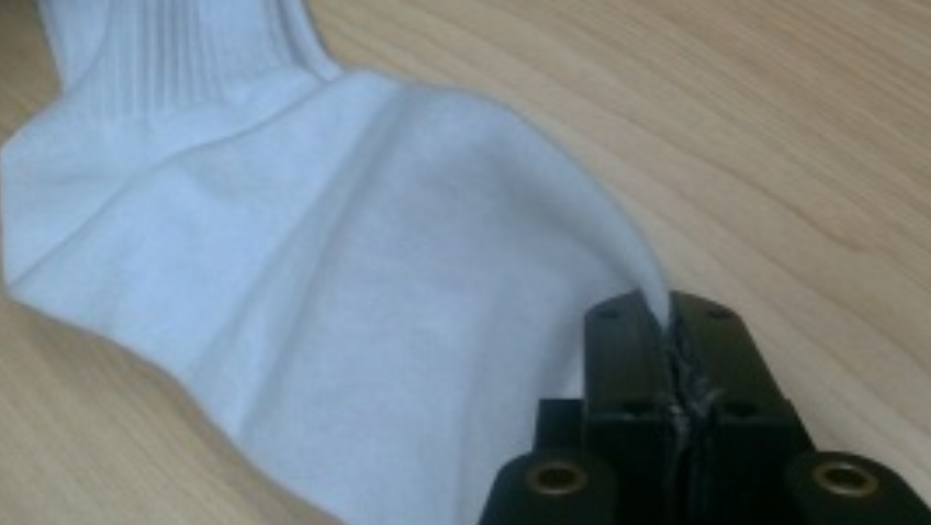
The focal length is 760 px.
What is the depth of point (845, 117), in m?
0.210
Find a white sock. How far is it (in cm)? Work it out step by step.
Position in the image: (306, 222)
Edge pixels: (159, 361), (386, 77)
Size in the image = sqrt((386 - 159)^2 + (361 - 77)^2) = 364 px
Physical size: about 9.2 cm
Distance from the camera = focal length * physical size / size in the image = 760 * 9.2 / 364 = 19.2 cm
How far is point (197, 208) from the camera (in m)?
0.191
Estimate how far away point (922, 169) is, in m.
0.203
